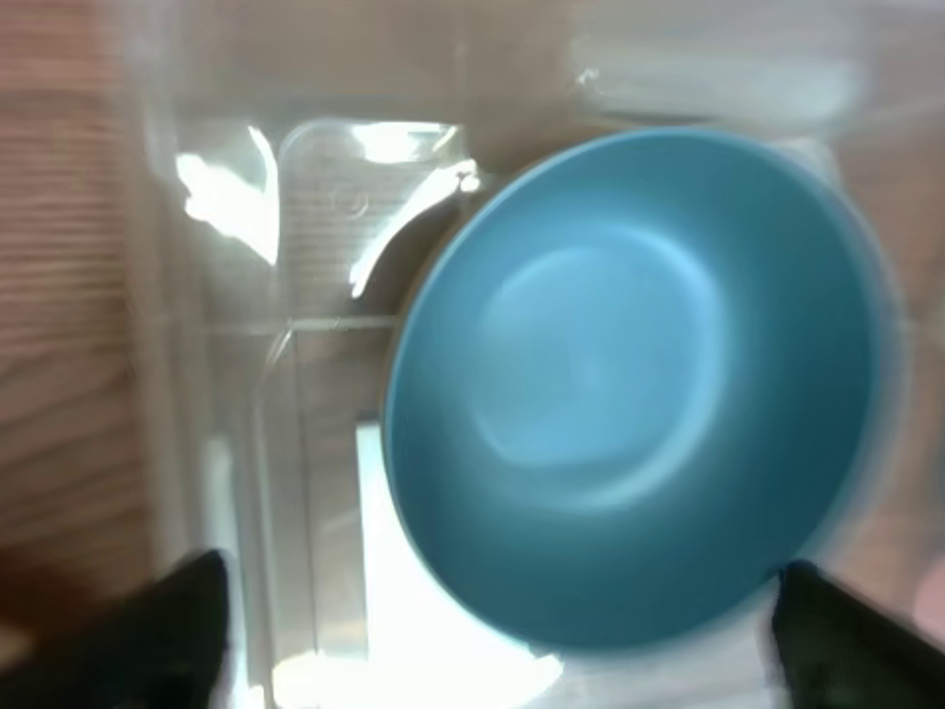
Distance from the end of the fingers to the blue bowl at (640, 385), please. I need it in millimeters. Reply in plain English.
Around 187 mm, I'd say.
